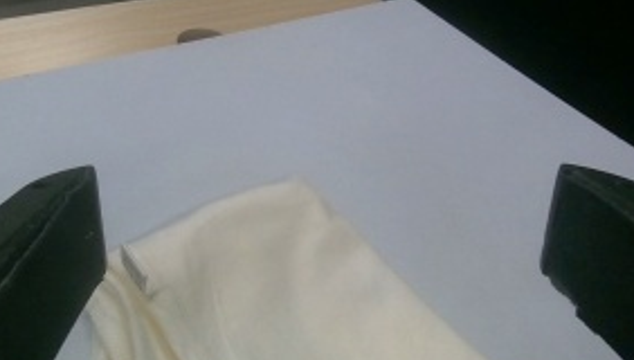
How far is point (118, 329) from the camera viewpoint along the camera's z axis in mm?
201

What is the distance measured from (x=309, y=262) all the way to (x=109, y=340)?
10.4 centimetres

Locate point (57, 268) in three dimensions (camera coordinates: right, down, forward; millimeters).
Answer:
(-42, 14, 75)

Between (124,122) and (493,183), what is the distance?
0.251m

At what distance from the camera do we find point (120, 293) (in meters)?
0.205

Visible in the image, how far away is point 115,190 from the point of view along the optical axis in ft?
0.833

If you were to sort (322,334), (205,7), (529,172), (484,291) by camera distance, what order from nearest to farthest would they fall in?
(322,334), (484,291), (529,172), (205,7)

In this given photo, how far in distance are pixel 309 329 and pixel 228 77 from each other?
0.632 ft

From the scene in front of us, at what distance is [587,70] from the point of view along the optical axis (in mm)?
873

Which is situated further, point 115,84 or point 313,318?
point 115,84

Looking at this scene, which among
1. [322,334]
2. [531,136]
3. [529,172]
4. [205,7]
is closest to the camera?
[322,334]

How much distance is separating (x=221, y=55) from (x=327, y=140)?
10.9 centimetres

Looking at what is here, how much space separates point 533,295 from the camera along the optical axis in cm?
29.4

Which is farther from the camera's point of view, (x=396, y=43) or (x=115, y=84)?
(x=396, y=43)

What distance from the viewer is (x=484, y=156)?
37.2cm

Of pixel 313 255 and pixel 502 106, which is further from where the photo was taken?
pixel 502 106

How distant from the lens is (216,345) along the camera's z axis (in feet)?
0.710

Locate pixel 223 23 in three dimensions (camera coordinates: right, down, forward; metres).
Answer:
(-0.086, -0.143, 0.434)

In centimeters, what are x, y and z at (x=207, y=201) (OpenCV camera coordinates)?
(-6.1, 1.2, 26.8)

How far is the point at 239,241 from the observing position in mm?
238

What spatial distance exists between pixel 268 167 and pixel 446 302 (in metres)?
0.125

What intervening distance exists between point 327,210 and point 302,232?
0.073 feet

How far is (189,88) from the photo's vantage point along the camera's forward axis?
0.326 m
